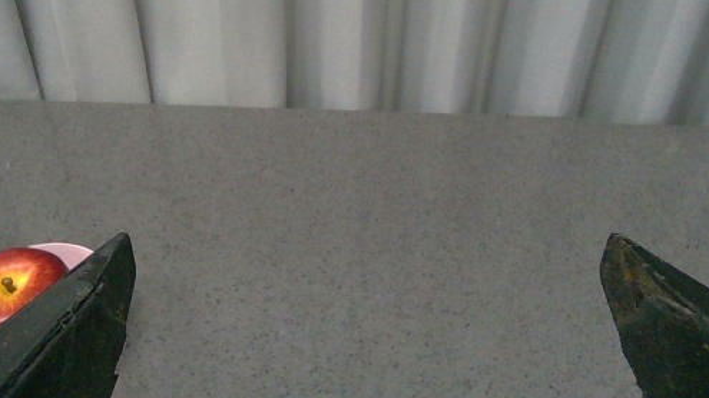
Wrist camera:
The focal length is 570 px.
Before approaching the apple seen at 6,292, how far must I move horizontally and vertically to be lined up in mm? left by 200 mm / down by 203 mm
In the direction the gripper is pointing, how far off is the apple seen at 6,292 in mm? 177 mm
